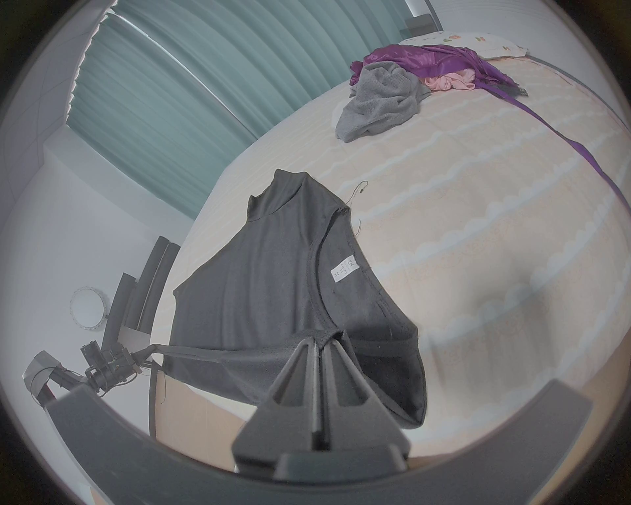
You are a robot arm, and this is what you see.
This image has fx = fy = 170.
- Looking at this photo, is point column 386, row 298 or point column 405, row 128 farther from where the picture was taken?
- Point column 405, row 128.
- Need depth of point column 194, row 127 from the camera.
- 118.2 centimeters.
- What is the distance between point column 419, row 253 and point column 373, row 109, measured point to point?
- 29.2 centimeters.
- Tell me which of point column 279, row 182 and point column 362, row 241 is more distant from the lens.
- Point column 279, row 182.
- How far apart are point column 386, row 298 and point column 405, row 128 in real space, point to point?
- 30.2 centimeters.
